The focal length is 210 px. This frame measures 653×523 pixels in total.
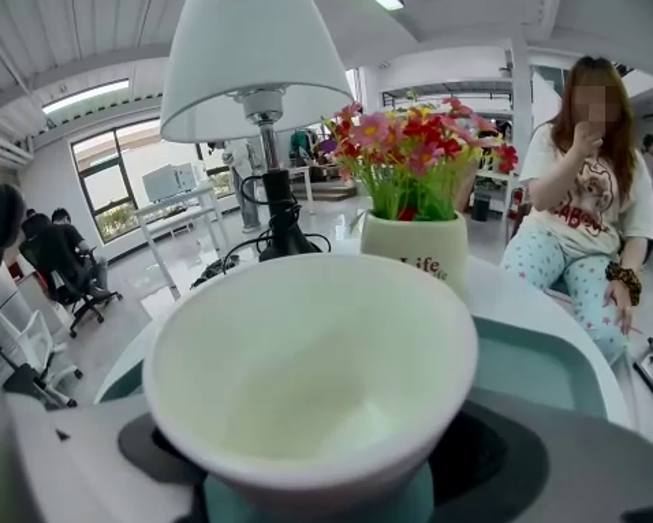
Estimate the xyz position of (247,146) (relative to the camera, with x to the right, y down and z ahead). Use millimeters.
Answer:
(-924, -1401, 2255)

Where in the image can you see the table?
(525, 313)

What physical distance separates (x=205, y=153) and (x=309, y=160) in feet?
7.96

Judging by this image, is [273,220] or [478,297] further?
[273,220]

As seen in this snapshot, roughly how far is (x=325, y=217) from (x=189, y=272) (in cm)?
197.2

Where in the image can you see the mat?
[530,358]

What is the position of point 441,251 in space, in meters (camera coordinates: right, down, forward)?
(0.111, -0.011, 0.187)

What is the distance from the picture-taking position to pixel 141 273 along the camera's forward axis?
219.0cm

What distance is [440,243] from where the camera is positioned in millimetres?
184

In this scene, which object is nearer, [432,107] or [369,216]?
[369,216]

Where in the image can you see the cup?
[312, 372]

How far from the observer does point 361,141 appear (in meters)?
0.14

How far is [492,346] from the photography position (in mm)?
131

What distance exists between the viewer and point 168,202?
4.772ft

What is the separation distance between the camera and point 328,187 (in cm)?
422.7

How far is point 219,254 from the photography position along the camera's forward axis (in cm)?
232.6

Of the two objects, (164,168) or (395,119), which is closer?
(395,119)

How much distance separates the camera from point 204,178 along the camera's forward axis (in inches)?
144.55

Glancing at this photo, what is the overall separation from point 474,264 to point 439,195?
12.5cm

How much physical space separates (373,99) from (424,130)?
5005 mm
